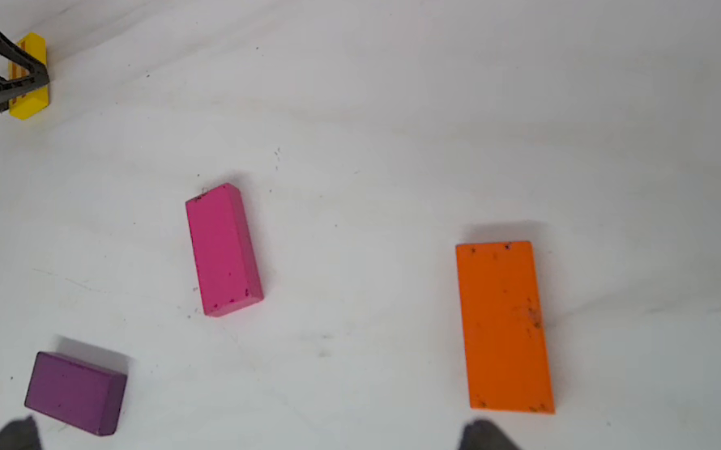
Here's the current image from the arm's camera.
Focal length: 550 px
(1) How far is point x=475, y=252 from me, looking through this camera? Roughly is fine.
Solution: around 248 millimetres
(2) For this image, determine the depth of the orange block @ x=504, y=324. Roughly is fine.
Solution: around 240 millimetres
(3) What's the as-the-crow-flies distance from the orange block @ x=504, y=324 to point x=711, y=100? Roughly is fine.
Solution: around 120 millimetres
(4) Say the depth of point x=606, y=423. Roughly is fine.
Solution: around 239 millimetres
(5) What distance separates point x=507, y=120 from the camera? Roughly is fine.
Solution: around 271 millimetres
(6) Camera distance of point x=413, y=87? Roughly is fine.
Solution: around 286 millimetres
(7) Now find how far point x=413, y=87 is from point x=507, y=120. Roughly is fine.
Solution: around 48 millimetres
(8) Give me the depth of point x=472, y=412. Roughly is fine.
Solution: around 250 millimetres
